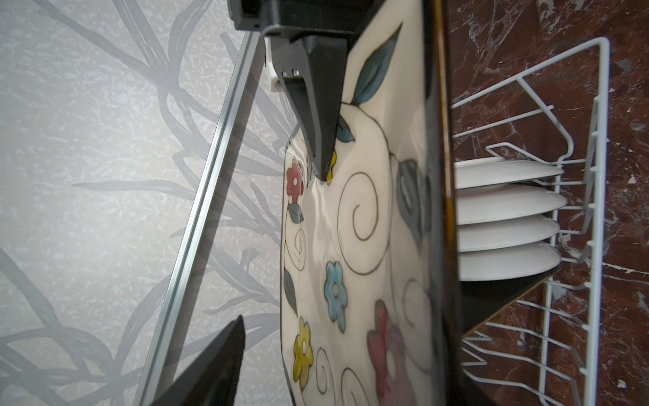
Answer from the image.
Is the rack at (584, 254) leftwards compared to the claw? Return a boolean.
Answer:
false
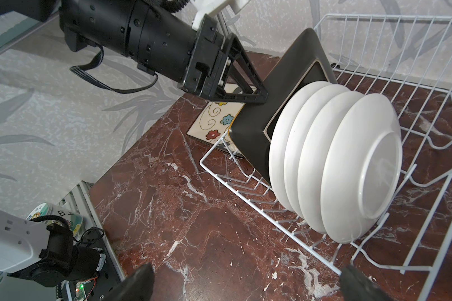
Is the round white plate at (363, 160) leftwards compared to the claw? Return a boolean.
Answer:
false
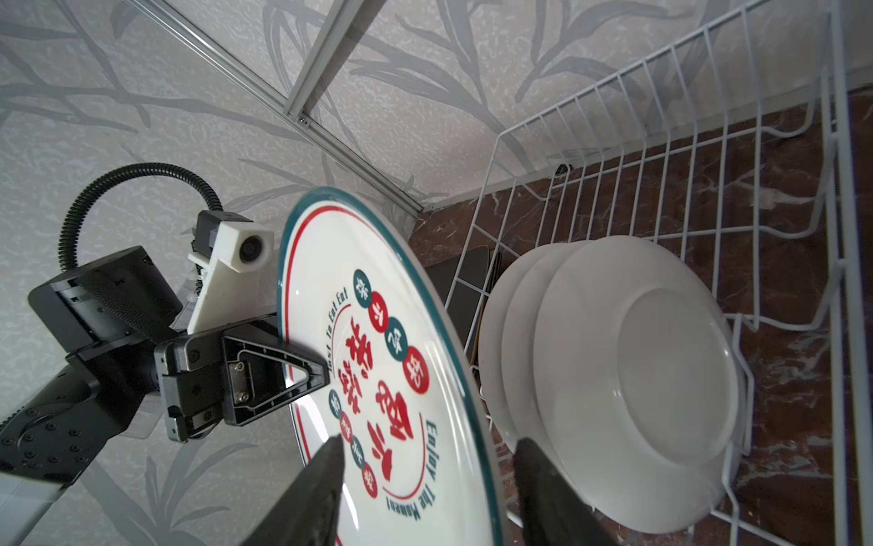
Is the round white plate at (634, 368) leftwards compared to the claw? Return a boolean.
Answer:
false
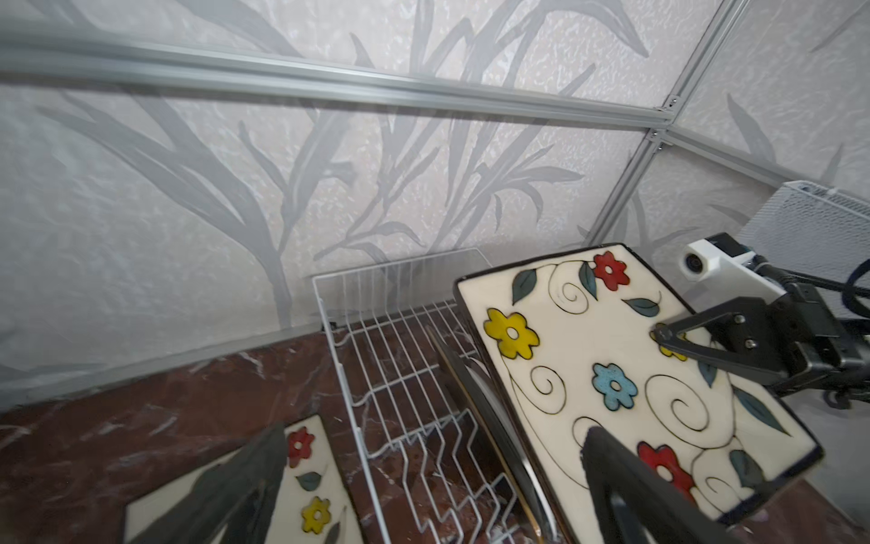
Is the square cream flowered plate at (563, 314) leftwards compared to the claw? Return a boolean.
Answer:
false
